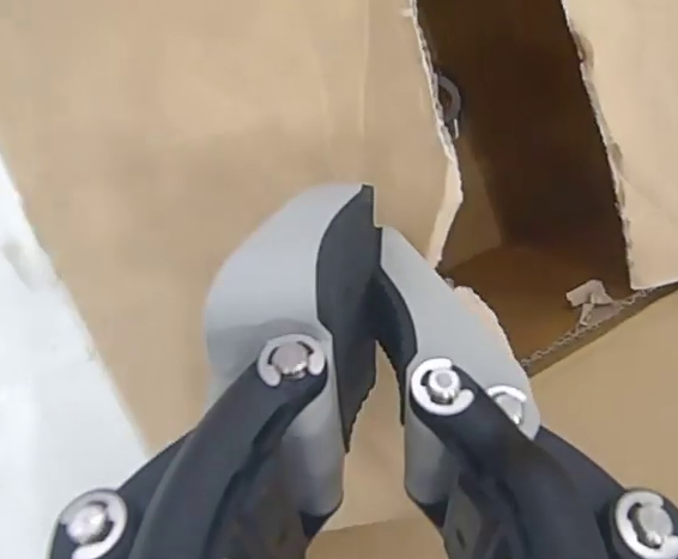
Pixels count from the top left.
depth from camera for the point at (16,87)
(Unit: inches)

6.3 inches

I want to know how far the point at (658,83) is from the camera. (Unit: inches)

8.6 inches

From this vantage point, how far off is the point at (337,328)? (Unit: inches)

4.2 inches

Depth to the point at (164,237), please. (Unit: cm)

16.5 centimeters

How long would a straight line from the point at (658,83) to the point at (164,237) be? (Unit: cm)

19.8 centimeters

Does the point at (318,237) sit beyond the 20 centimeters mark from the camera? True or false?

false

